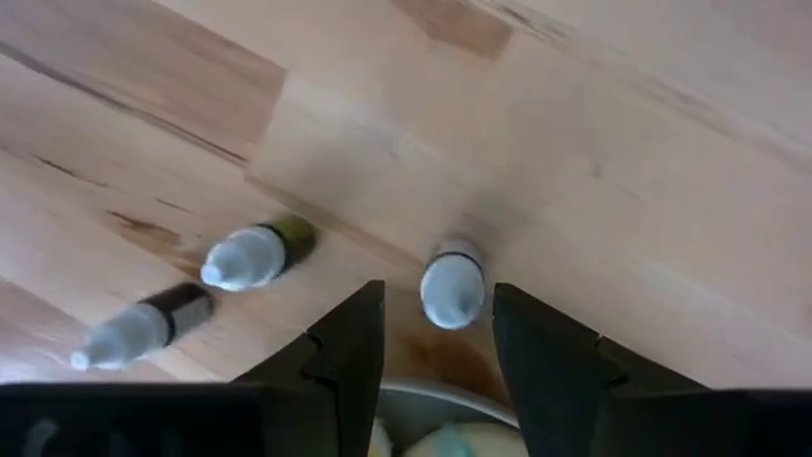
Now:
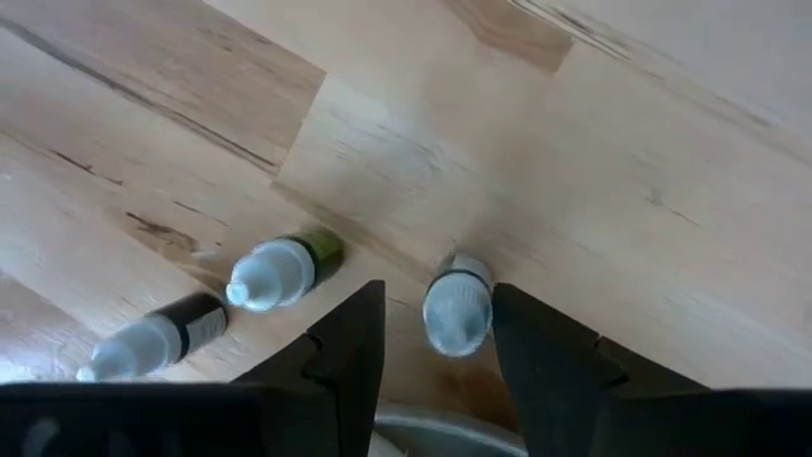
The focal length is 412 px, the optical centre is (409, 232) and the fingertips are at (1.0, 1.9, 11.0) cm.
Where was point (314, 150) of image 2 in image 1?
[282, 144]
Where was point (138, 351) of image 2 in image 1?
[128, 337]
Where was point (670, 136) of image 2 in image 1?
[607, 115]
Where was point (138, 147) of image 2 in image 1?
[120, 151]
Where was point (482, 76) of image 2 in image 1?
[432, 68]
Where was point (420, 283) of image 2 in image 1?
[385, 260]
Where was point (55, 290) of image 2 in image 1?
[46, 287]
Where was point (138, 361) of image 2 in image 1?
[128, 347]
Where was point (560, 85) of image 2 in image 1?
[505, 73]
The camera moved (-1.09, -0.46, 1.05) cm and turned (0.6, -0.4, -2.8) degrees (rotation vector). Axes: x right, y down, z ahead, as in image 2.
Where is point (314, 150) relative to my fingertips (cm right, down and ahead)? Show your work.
Same point in image 1: (282, 144)
Lens distortion: small
With the camera's turn undone = (282, 144) rotated by (-0.6, 0.4, 2.8) degrees = (290, 143)
Parallax in x = 290 − 314 = -24 px
Pixels from centre = 290 − 409 = -119 px
Depth = (focal length × move right − pixels from centre × move ahead) / parallax = (412 × (-1.09) − (-119) × 1.05) / (-24) = (-449.08 − (-124.95)) / (-24) = -324.13 / (-24) = 13.5 cm
Right of the camera = (x − centre x) × depth / focal length = (314 − 409) × 13.5 / 412 = -3.1 cm
Down from the camera = (y − centre y) × depth / focal length = (150 − 232) × 13.5 / 412 = -2.7 cm
Offset = (right, down, depth) − fingertips = (-3.1, -2.7, 13.5) − (1.0, 1.9, 11.0) = (-4.1, -4.6, 2.5) cm
If I closed now, would that point be between the fingertips? no
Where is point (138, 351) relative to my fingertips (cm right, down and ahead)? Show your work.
Same point in image 1: (128, 337)
Lens distortion: small
With the camera's turn undone = (128, 337) rotated by (-0.6, 0.4, 2.8) degrees = (127, 327)
Parallax in y = 327 − 351 = -24 px
Pixels from centre = 327 − 232 = 95 px
Depth = (focal length × move down − pixels from centre × move ahead) / parallax = (412 × (-0.46) − 95 × 1.05) / (-24) = (-189.52 − 99.75) / (-24) = -289.27 / (-24) = 12.1 cm
Right of the camera = (x − centre x) × depth / focal length = (138 − 409) × 12.1 / 412 = -8.0 cm
Down from the camera = (y − centre y) × depth / focal length = (351 − 232) × 12.1 / 412 = 3.5 cm
Offset = (right, down, depth) − fingertips = (-8.0, 3.5, 12.1) − (1.0, 1.9, 11.0) = (-9.0, 1.6, 1.1) cm
If I closed now, would that point be between the fingertips? no
